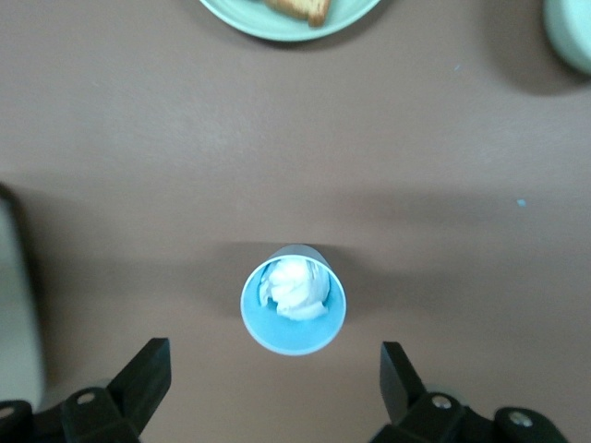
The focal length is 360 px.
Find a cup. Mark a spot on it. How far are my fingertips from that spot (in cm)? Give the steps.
Where the fingertips would meet: at (275, 360), depth ≈ 16.4 cm
Cup: at (283, 336), depth ≈ 28.5 cm
Ahead = object depth - fingertip depth = 28.5 - 16.4 = 12.1 cm
Right of the fingertips ≈ -0.1 cm
Down from the fingertips ≈ 2.6 cm
Distance = √(ahead² + right² + down²) = √(12.1² + (-0.1)² + 2.6²) = 12.4 cm
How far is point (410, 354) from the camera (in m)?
0.352
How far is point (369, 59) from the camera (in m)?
0.307
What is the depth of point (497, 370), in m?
0.351
